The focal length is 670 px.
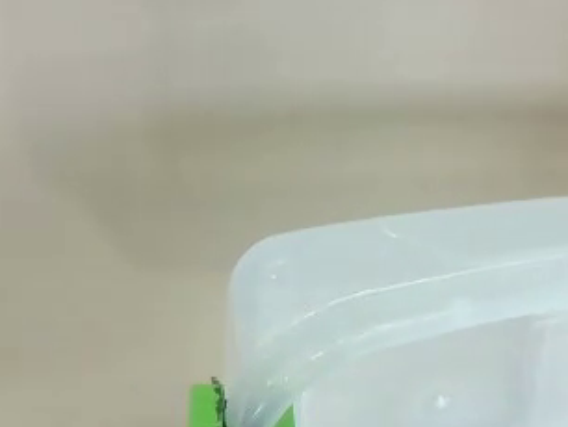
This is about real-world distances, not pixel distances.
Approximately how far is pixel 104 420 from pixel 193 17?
0.244 meters

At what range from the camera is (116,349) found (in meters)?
0.377

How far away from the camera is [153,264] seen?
0.366 metres

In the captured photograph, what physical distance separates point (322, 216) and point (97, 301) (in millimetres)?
135

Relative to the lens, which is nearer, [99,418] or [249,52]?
[249,52]

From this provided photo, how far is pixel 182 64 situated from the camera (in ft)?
1.100

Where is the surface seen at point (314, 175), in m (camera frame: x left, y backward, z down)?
(-0.017, -0.370, -0.021)

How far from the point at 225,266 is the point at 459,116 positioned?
0.521 feet

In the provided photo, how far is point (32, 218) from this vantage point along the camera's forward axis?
13.50 inches

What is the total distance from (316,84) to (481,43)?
0.330 feet

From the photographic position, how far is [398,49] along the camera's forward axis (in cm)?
35.7

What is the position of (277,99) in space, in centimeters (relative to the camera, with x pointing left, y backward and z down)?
(0.3, -35.2, -6.0)

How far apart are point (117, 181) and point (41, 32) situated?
8.8 centimetres

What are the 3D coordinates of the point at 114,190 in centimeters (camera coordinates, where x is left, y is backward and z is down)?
(8.9, -34.8, -1.3)

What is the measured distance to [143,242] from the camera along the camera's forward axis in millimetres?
360

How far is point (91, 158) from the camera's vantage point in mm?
340

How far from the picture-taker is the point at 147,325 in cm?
37.7

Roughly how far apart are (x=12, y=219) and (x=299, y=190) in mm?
157

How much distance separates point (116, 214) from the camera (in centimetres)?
35.2

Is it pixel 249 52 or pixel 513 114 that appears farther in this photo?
pixel 513 114
